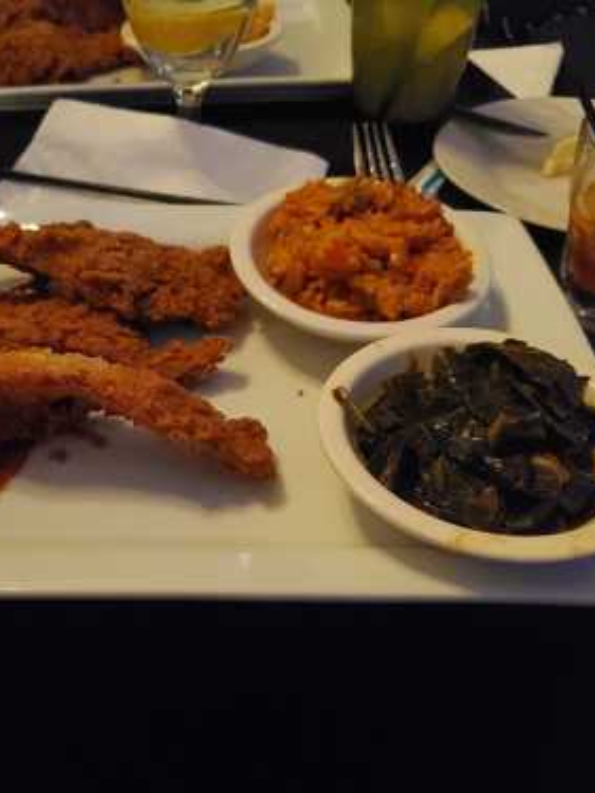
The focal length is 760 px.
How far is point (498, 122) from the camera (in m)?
0.507
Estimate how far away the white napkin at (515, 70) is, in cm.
61.3
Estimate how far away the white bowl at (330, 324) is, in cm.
34.8
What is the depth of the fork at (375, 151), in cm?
50.5
